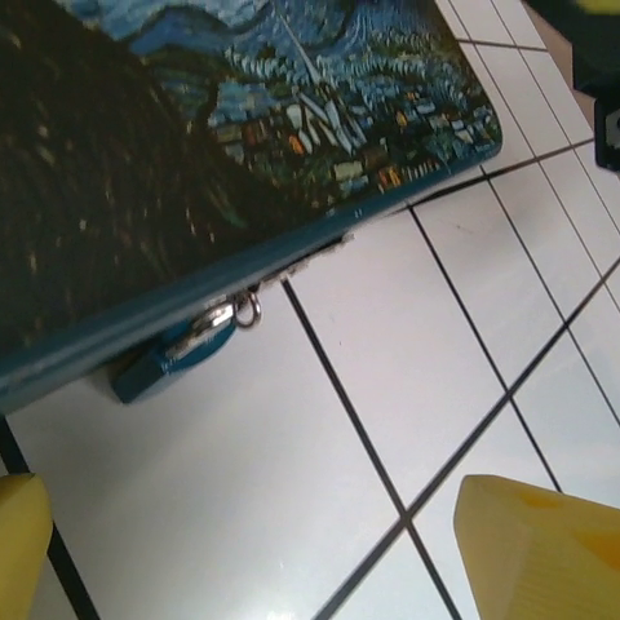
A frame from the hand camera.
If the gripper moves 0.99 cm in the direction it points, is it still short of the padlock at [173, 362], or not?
Yes
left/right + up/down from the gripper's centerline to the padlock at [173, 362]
Left 1.7 cm, up 1.5 cm
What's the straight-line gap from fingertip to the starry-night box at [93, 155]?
6.6 cm
